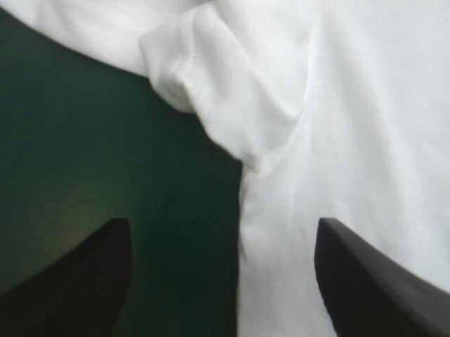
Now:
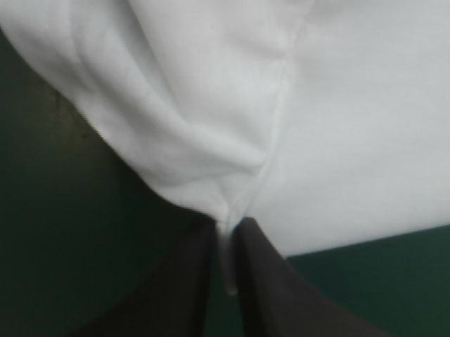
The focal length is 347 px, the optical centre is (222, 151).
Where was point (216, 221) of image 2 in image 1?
moved
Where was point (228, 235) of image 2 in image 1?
moved
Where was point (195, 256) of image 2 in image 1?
on the gripper
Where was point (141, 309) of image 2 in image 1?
on the gripper
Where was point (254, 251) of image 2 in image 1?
on the gripper
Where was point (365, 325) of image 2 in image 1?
on the gripper
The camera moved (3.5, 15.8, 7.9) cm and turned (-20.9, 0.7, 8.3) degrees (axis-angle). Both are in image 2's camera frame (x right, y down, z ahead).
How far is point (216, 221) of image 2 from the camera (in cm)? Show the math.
Same point in image 1: it moved, so can't triangulate
Depth ≈ 11.5 cm
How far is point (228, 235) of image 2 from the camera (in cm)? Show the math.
Same point in image 1: it moved, so can't triangulate
Depth ≈ 11.5 cm
